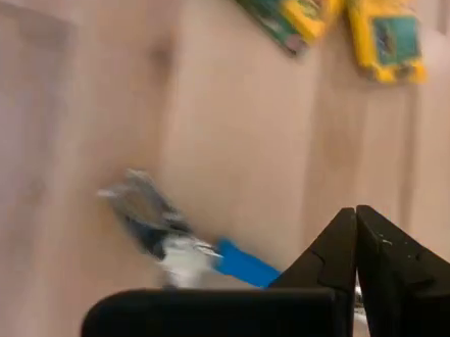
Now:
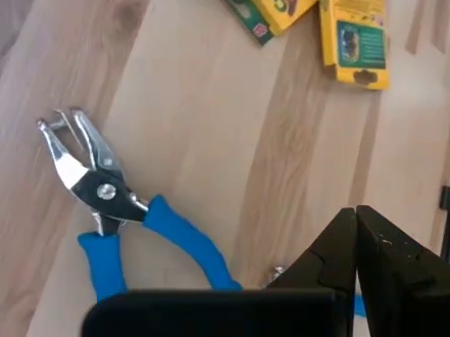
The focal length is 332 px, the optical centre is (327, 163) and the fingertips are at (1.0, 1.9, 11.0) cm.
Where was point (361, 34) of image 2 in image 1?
[394, 26]
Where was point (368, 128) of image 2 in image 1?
[409, 124]
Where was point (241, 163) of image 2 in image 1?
[293, 184]
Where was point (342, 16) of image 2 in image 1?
[373, 11]
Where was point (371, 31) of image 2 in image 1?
[404, 20]
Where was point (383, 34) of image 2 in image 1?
[415, 20]
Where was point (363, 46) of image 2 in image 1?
[398, 39]
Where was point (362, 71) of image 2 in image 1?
[400, 68]
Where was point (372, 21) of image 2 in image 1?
[403, 9]
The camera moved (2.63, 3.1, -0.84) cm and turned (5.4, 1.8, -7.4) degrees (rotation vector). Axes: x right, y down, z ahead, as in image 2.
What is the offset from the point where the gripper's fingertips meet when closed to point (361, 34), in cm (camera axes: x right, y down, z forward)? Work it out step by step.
In image 1: (394, 26)
Lens distortion: small
Without the rotation = (394, 26) rotated by (-5.4, -1.8, 7.4) degrees = (396, 71)
Shift in y = 71 − 34 = 37 px
Pixels from centre = 71 − 163 = -92 px
Depth = (focal length × move down − pixels from centre × move ahead) ÷ shift = (332 × 3.1 − (-92) × (-0.84)) ÷ 37 = (1029.2 − 77.28) ÷ 37 = 951.92 ÷ 37 = 25.7 cm
Right of the camera = (x − centre x) × depth ÷ focal length = (361 − 327) × 25.7 ÷ 332 = 2.6 cm
Down from the camera = (y − centre y) × depth ÷ focal length = (34 − 163) × 25.7 ÷ 332 = -10.0 cm
From the fingertips = (right, down, depth) − fingertips = (2.6, -10.0, 25.7) − (1.0, 1.9, 11.0) = (1.6, -11.9, 14.7) cm
Is that point where the fingertips would close? no
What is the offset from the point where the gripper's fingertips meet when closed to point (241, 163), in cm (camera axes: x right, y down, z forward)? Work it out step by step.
In image 1: (293, 184)
Lens distortion: small
Without the rotation = (293, 184) rotated by (-5.4, -1.8, 7.4) degrees = (278, 210)
Shift in y = 210 − 163 = 47 px
Pixels from centre = 210 − 163 = 47 px
Depth = (focal length × move down − pixels from centre × move ahead) ÷ shift = (332 × 3.1 − 47 × (-0.84)) ÷ 47 = (1029.2 − (-39.48)) ÷ 47 = 1068.68 ÷ 47 = 22.7 cm
Right of the camera = (x − centre x) × depth ÷ focal length = (241 − 327) × 22.7 ÷ 332 = -5.9 cm
Down from the camera = (y − centre y) × depth ÷ focal length = (163 − 163) × 22.7 ÷ 332 = 0.0 cm
From the fingertips = (right, down, depth) − fingertips = (-5.9, 0.0, 22.7) − (1.0, 1.9, 11.0) = (-6.9, -1.9, 11.7) cm
Is that point where the fingertips would close? no
